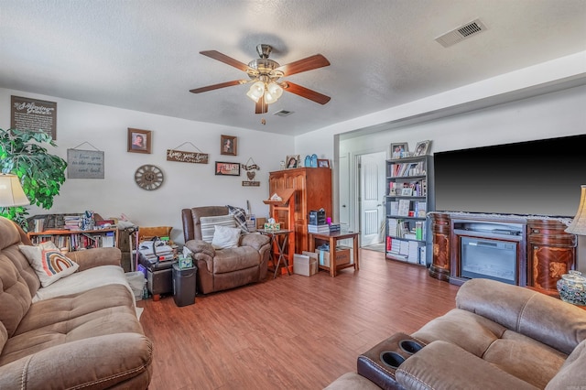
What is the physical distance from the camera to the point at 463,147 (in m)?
4.03

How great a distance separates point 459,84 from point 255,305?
3.45 metres

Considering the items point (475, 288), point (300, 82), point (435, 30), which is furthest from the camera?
point (300, 82)

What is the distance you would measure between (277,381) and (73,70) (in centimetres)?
338

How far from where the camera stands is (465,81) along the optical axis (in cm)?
298

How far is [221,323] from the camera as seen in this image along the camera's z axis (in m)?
2.50

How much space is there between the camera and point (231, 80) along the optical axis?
9.48ft

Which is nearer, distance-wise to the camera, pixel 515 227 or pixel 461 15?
pixel 461 15

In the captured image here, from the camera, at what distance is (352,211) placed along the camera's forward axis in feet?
18.8

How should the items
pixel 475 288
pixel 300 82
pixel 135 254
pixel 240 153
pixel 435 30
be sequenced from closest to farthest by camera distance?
1. pixel 475 288
2. pixel 435 30
3. pixel 300 82
4. pixel 135 254
5. pixel 240 153

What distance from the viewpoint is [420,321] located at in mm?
2480

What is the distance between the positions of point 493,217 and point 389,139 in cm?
233

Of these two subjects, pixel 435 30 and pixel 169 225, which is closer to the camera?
pixel 435 30

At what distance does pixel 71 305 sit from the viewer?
1.81 meters

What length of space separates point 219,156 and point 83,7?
299 centimetres

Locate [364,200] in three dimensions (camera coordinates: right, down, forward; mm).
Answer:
(1581, 131, 5801)

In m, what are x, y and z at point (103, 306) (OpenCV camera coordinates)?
(-1.24, 0.73, 1.73)

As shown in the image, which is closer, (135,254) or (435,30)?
(435,30)

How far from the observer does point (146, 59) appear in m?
2.43

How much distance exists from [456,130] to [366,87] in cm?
197

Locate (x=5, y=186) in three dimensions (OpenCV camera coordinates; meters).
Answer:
(-2.33, -0.07, 2.14)

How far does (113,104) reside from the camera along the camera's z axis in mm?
3666

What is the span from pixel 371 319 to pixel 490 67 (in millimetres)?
2775
